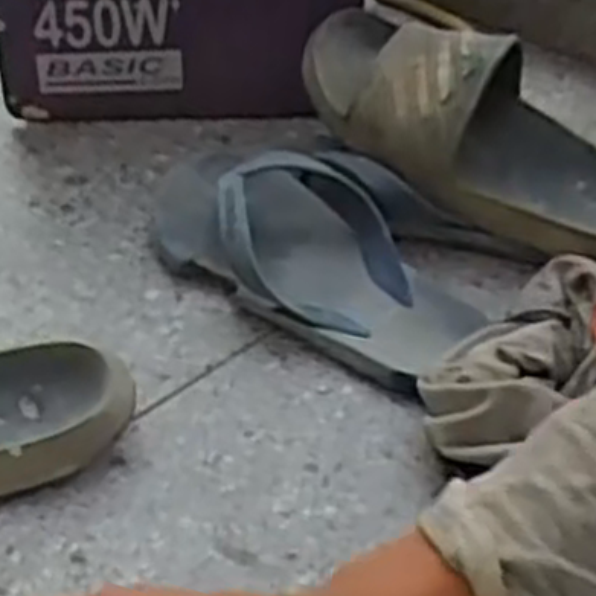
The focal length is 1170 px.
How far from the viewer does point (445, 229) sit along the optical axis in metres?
0.757

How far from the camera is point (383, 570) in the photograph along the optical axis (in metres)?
0.387

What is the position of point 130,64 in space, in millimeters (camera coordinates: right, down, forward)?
(-126, -175, 879)

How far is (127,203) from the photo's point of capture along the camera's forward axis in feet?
2.678

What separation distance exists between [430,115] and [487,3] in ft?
1.016

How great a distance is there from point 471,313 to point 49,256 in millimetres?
275

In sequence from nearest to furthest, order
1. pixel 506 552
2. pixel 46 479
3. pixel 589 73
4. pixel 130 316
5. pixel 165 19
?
pixel 506 552
pixel 46 479
pixel 130 316
pixel 165 19
pixel 589 73

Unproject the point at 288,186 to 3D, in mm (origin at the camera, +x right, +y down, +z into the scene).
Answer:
(-7, -73, 777)

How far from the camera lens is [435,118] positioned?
73.7cm

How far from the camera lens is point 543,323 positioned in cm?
63.5

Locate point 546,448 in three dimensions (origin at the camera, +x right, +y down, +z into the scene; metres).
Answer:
(0.083, 0.051, 0.399)

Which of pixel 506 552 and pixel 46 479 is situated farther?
pixel 46 479

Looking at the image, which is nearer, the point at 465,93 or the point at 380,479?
the point at 380,479

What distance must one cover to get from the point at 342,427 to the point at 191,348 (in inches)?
4.33

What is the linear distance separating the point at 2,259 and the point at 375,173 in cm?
24.9

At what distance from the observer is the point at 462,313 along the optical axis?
69.6 cm

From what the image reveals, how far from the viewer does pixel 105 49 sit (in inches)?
34.29

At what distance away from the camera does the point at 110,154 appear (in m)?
0.862

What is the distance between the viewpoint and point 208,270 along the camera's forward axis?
73.3 centimetres

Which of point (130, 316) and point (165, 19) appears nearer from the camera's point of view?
point (130, 316)

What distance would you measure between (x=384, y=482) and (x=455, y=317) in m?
0.131

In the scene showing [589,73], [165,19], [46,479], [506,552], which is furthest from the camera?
[589,73]

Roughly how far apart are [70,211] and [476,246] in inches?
10.93
